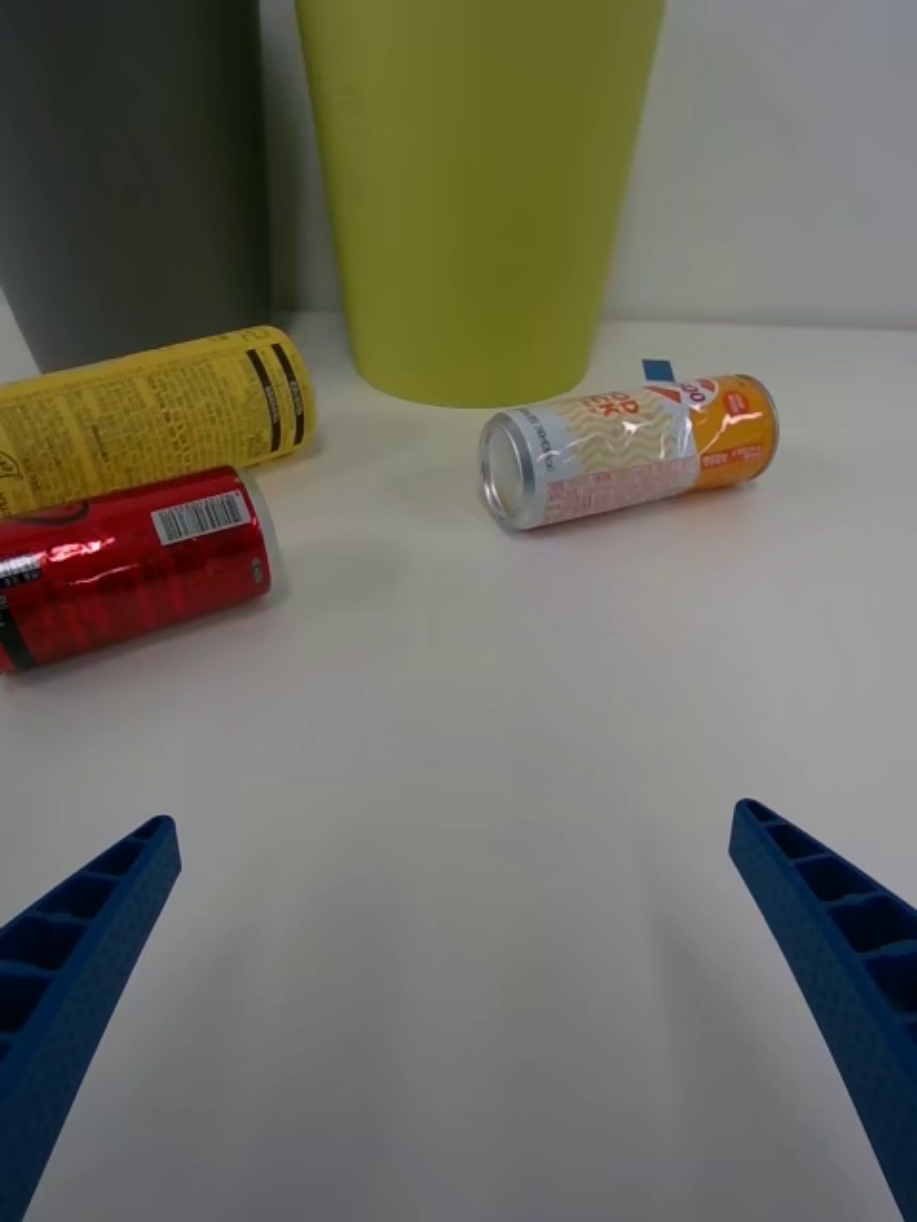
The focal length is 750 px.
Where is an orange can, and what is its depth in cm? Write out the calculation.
Pixel: (627, 449)
Edges: (481, 476), (778, 421)
Size in pixels = sqrt((778 - 481)^2 + (476 - 421)^2) = 302 px
Real size ≈ 14.0 cm
Depth = focal length * real size / size in pixels = 750 * 14.0 / 302 = 34.8 cm
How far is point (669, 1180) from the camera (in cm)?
15.3
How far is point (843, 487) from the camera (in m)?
0.379
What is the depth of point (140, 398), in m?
0.326
